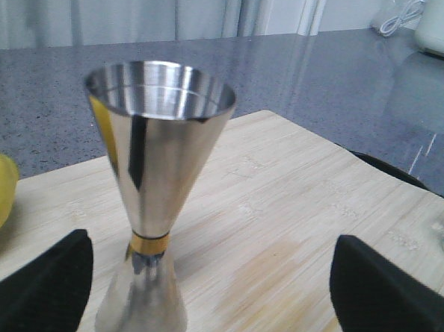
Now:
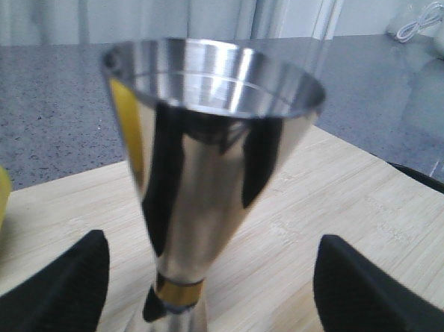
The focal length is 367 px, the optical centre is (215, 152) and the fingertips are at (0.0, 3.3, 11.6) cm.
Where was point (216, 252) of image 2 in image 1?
[173, 216]
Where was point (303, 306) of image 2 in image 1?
[259, 268]
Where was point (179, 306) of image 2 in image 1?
[148, 255]
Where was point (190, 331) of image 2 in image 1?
[160, 274]
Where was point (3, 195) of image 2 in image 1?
[13, 181]
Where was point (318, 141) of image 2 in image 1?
[289, 133]
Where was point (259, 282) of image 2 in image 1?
[225, 249]
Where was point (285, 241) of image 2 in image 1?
[249, 218]
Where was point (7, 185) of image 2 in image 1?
[15, 174]
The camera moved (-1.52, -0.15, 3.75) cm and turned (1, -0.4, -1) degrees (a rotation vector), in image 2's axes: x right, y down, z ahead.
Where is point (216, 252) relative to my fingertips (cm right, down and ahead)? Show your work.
In image 1: (173, 216)
Lens distortion: small
Without the rotation = (173, 216) rotated by (-1, 0.4, 1) degrees = (174, 222)
Shift in x = 174 - 216 = -42 px
Pixels from centre = 174 - 215 = -41 px
Depth = (focal length * move right - pixels from centre * move ahead) / shift = (367 * (-1.52) - (-41) * 3.75) / (-42) = (-557.84 - (-153.75)) / (-42) = -404.09 / (-42) = 9.6 cm
Right of the camera = (x - centre x) * depth / focal length = (216 - 215) * 9.6 / 367 = 0.0 cm
Down from the camera = (y - centre y) * depth / focal length = (252 - 152) * 9.6 / 367 = 2.6 cm
Offset = (right, down, depth) - fingertips = (0.0, 2.6, 9.6) - (0.0, 3.3, 11.6) = (0.0, -0.7, -2.0) cm
Would the fingertips close on that exact spot? maybe
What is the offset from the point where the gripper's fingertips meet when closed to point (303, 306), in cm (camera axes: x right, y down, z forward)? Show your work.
In image 1: (259, 268)
Lens distortion: small
Without the rotation = (259, 268) rotated by (-1, 0.4, 1) degrees = (260, 276)
Shift in x = 260 - 303 = -43 px
Pixels from centre = 260 - 215 = 45 px
Depth = (focal length * move right - pixels from centre * move ahead) / shift = (367 * (-1.52) - 45 * 3.75) / (-43) = (-557.84 - 168.75) / (-43) = -726.59 / (-43) = 16.9 cm
Right of the camera = (x - centre x) * depth / focal length = (303 - 215) * 16.9 / 367 = 4.1 cm
Down from the camera = (y - centre y) * depth / focal length = (306 - 152) * 16.9 / 367 = 7.1 cm
Offset = (right, down, depth) - fingertips = (4.1, 7.1, 16.9) - (0.0, 3.3, 11.6) = (4.1, 3.8, 5.3) cm
Would the fingertips close on that exact spot? no
